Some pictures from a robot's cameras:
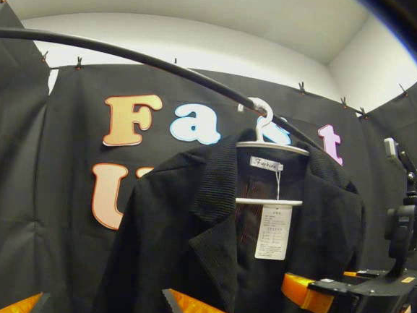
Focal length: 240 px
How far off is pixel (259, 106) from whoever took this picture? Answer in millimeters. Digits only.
380

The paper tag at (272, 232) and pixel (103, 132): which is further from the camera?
pixel (103, 132)

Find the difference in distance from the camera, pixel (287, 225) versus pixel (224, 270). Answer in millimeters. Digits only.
56

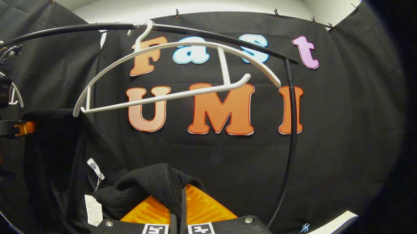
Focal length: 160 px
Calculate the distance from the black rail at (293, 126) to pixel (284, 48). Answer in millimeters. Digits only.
716

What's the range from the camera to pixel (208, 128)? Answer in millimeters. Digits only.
813

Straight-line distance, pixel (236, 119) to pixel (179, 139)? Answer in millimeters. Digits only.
328

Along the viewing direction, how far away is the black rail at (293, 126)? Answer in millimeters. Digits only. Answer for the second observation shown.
359

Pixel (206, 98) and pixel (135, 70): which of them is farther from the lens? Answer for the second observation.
pixel (135, 70)

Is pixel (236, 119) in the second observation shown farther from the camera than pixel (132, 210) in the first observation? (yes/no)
Yes

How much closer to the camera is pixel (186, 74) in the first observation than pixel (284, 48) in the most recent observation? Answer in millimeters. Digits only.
491

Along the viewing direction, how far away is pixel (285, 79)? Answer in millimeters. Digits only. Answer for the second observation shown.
787

